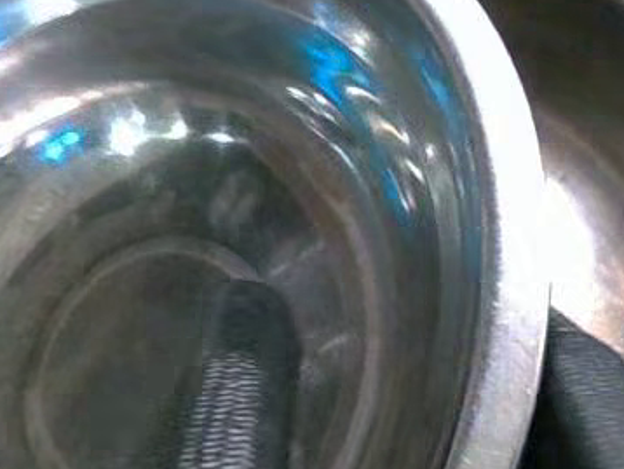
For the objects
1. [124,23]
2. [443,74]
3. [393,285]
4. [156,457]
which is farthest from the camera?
[124,23]

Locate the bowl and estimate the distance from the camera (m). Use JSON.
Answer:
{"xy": [89, 204], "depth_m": 0.152}

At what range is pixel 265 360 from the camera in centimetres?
7.4

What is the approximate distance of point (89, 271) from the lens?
0.499 feet

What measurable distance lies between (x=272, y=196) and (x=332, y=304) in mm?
26

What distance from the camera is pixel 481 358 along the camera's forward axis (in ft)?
0.23

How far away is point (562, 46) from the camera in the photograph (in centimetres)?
13.7

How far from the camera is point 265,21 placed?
0.422 feet

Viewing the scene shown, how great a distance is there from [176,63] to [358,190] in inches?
1.93

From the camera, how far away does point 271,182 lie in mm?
137

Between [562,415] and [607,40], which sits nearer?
[562,415]

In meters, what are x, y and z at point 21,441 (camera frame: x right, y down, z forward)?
(-0.057, 0.040, 0.137)

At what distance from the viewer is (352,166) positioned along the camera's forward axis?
0.12 m

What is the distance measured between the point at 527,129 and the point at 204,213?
0.08 m

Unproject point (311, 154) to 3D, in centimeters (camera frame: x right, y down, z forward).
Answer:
(0.0, -1.5, 13.1)

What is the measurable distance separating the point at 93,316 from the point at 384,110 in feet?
0.26

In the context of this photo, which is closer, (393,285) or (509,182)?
(509,182)

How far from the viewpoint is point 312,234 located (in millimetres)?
129
